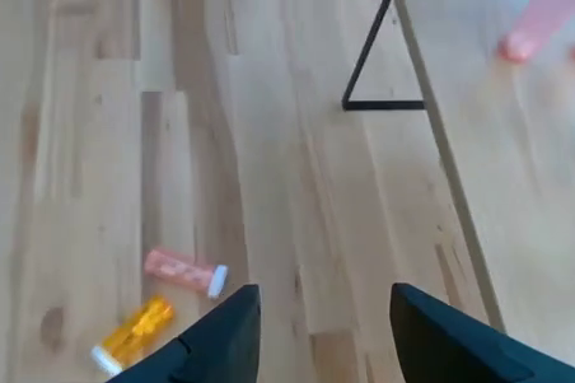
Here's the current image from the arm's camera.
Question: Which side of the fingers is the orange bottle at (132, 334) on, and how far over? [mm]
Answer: 131 mm to the left or so.

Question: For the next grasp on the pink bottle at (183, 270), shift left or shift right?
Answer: Going by the photo, left.

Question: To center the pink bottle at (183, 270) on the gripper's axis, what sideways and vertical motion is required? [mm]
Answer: Go 101 mm to the left and 94 mm down.

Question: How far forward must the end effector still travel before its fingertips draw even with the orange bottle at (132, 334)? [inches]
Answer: Approx. 6.5 in.

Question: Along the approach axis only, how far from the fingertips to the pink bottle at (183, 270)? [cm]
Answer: Around 20.9 cm forward.

